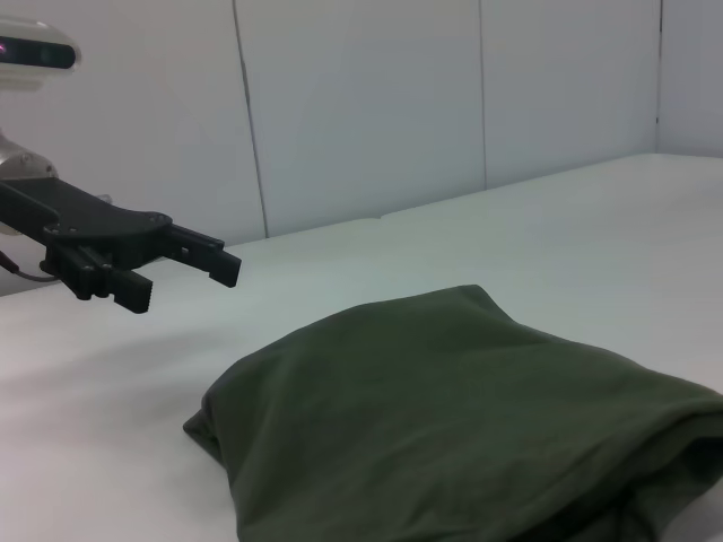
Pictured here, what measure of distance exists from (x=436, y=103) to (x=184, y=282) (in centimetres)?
49.3

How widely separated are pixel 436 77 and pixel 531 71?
18.5cm

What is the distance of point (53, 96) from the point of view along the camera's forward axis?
0.79 metres

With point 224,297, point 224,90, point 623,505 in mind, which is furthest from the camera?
point 224,90

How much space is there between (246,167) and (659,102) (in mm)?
792

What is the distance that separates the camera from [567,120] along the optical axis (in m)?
1.18

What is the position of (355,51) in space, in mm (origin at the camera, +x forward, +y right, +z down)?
(952, -17, -307)

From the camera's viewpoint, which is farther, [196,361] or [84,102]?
[84,102]

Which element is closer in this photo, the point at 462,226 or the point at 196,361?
the point at 196,361

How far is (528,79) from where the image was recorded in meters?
1.11

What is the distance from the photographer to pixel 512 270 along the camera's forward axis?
69.1 cm

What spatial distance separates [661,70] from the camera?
1239 mm

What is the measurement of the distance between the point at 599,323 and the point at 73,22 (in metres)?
0.65

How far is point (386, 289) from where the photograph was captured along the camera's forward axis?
0.68 meters

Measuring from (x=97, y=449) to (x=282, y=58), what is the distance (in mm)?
620

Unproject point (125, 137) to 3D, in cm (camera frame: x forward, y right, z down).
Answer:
(83.4, -29.3, -16.4)

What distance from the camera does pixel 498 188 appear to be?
1.13 meters

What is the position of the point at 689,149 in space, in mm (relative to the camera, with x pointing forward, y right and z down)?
(1222, 569, -218)

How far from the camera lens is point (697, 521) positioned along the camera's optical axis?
31.4 centimetres

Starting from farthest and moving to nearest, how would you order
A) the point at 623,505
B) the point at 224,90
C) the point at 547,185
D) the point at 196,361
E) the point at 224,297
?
1. the point at 547,185
2. the point at 224,90
3. the point at 224,297
4. the point at 196,361
5. the point at 623,505

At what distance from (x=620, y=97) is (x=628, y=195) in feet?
1.09

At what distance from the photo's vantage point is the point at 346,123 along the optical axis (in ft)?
3.19
